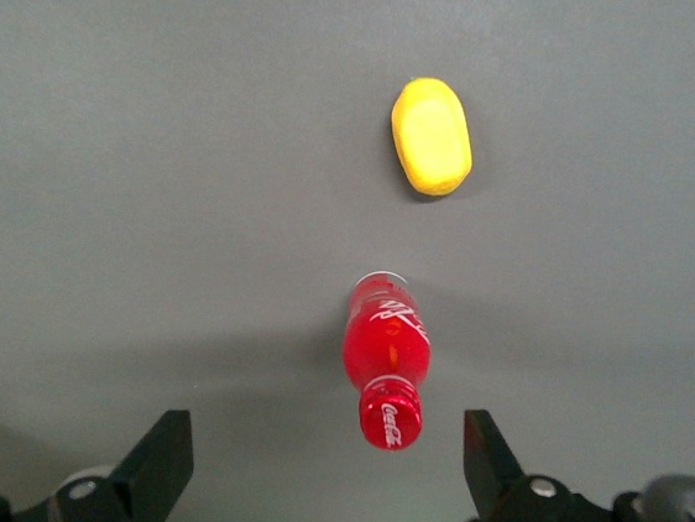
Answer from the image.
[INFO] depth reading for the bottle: 240 mm
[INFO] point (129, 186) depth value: 374 mm
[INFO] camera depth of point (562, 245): 377 mm
